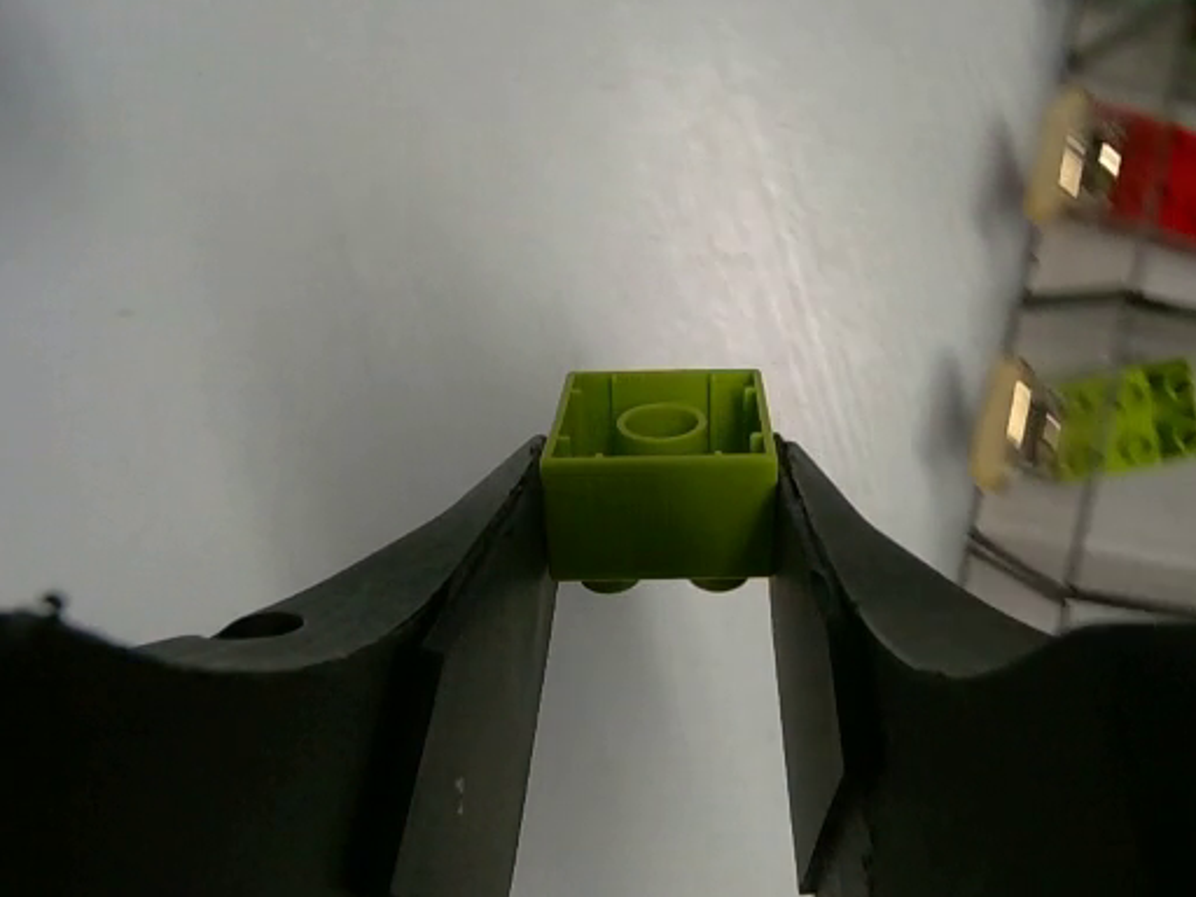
the yellow-green brick at <659, 470> is the destination; in depth from the camera, the matching brick at <1138, 412> goes closer
from the camera's view, the yellow-green brick at <659, 470> is, relative to the matching brick at <1138, 412>, on the left.
